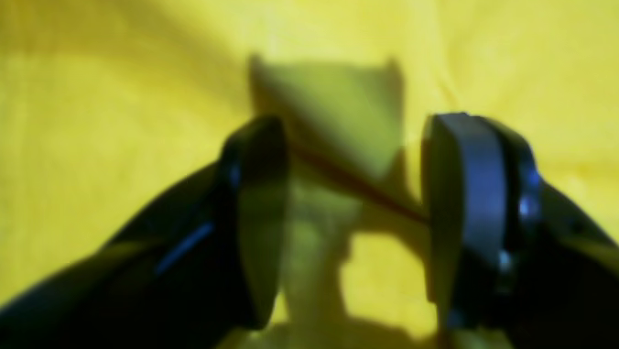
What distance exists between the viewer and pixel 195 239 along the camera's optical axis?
0.09m

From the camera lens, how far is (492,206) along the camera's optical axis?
8.1 cm

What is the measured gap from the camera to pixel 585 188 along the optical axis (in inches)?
5.25

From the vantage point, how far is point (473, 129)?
90 millimetres

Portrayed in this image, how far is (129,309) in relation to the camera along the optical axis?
0.07 meters

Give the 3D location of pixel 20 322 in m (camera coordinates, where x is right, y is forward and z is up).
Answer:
(-0.035, 0.064, -0.018)

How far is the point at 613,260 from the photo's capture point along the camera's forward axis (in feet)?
0.22

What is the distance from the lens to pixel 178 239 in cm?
8.4

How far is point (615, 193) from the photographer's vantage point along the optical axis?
0.430ft

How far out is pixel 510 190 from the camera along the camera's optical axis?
0.08 meters
